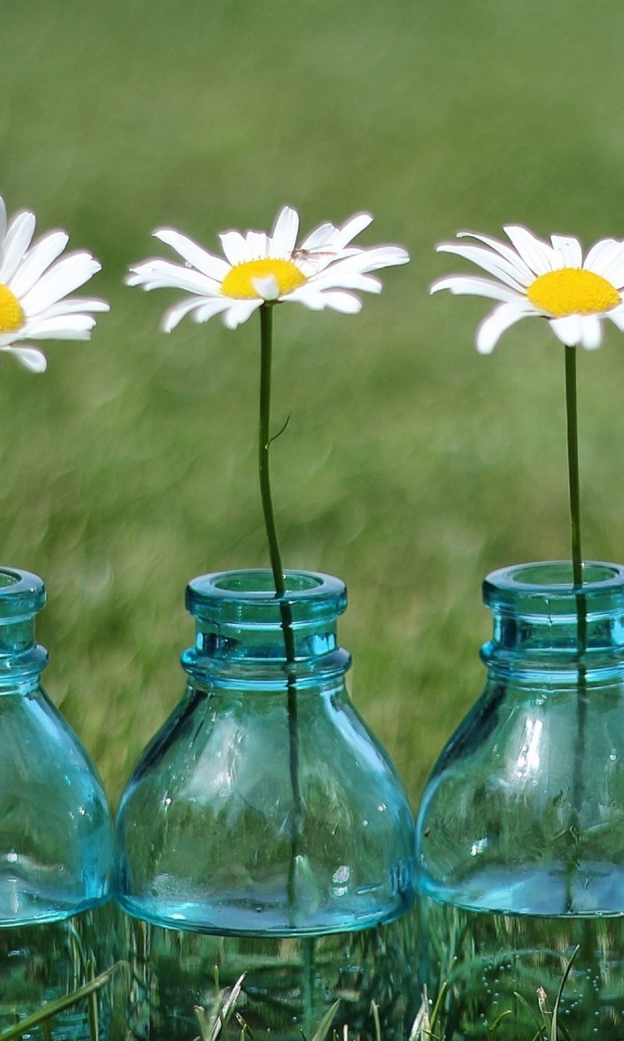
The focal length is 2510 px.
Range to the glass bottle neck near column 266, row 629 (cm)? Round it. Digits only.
60
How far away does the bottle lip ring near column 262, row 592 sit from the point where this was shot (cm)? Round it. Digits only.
62
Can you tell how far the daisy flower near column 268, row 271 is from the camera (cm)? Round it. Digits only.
59
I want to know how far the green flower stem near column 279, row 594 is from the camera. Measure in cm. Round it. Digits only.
60
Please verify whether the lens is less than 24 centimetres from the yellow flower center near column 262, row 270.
nope
